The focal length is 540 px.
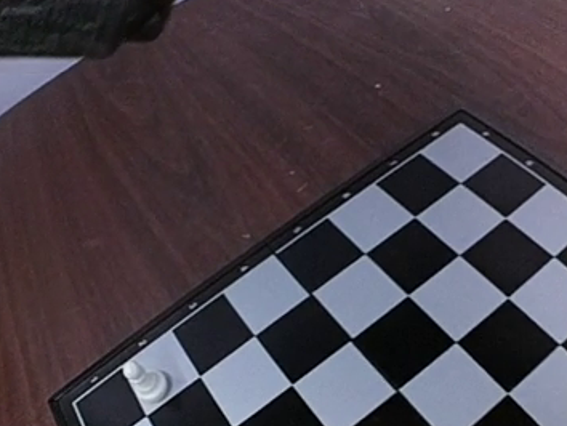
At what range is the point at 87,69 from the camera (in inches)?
19.59

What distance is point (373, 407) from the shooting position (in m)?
0.207

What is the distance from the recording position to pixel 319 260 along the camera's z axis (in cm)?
26.1

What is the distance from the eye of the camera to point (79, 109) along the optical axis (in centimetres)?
45.2

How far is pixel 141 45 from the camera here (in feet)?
1.621

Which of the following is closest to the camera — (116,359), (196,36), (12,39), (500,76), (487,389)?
(12,39)

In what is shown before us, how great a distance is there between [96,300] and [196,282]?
0.066 metres

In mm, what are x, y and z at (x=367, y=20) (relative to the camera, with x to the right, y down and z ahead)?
(65, -156, 417)

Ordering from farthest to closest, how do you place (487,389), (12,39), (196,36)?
(196,36), (487,389), (12,39)

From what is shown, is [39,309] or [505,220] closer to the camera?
[505,220]

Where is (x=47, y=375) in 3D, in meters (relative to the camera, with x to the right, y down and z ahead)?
(-0.138, 0.089, 0.284)

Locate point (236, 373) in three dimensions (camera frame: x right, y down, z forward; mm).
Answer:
(-22, 71, 234)

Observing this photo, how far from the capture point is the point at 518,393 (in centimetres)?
19.3

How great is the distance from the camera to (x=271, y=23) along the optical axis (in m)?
0.451

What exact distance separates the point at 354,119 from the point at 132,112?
18.5cm

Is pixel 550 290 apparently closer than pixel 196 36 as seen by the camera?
Yes

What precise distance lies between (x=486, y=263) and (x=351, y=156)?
0.117 meters

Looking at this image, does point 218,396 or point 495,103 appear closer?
point 218,396

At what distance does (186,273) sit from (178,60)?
0.228m

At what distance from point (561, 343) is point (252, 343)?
0.447ft

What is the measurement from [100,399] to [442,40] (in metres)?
0.325

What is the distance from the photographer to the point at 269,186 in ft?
1.065

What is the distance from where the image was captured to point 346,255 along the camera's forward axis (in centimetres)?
25.8
